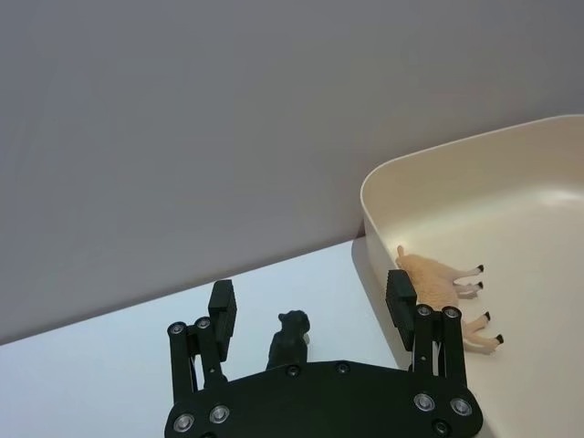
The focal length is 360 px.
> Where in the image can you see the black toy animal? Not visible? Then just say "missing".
(289, 338)
